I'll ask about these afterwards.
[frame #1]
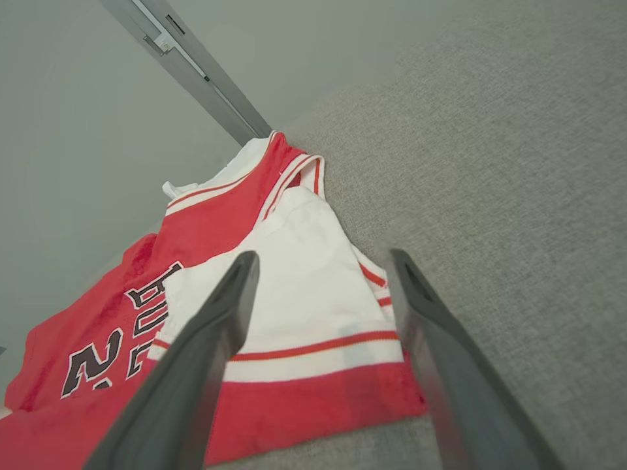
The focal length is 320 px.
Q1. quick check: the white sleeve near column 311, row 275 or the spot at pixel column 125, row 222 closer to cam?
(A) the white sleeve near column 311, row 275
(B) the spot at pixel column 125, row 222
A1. (A)

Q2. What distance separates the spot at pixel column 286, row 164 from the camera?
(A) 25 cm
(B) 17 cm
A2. (A)

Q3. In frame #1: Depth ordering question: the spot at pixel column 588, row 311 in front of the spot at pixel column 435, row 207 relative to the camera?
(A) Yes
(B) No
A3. (A)

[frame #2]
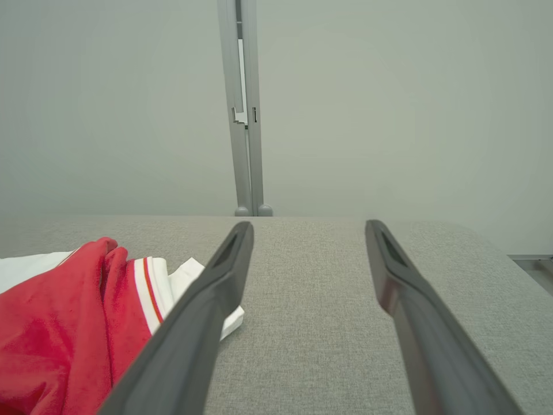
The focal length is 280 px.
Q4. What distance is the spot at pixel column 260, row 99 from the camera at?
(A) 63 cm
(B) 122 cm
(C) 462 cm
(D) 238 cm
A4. (A)

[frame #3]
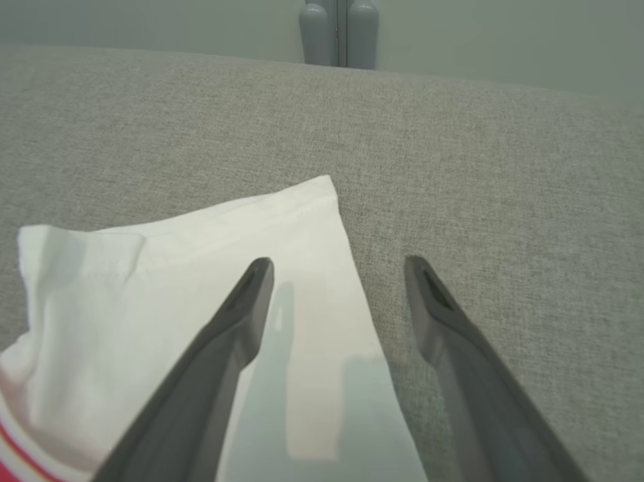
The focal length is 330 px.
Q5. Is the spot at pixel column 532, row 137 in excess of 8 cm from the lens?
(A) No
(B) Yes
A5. (B)

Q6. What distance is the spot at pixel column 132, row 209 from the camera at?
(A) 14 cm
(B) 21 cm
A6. (A)

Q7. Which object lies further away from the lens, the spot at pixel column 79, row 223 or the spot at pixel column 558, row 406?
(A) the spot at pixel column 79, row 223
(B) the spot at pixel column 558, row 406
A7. (A)

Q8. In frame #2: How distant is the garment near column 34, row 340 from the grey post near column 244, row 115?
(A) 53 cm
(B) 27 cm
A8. (A)

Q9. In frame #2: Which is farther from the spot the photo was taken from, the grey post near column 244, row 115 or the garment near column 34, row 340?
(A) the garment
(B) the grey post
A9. (B)

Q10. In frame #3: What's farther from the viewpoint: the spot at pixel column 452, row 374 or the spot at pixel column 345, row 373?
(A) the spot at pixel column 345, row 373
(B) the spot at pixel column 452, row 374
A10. (A)

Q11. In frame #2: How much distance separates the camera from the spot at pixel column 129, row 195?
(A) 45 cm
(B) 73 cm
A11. (B)

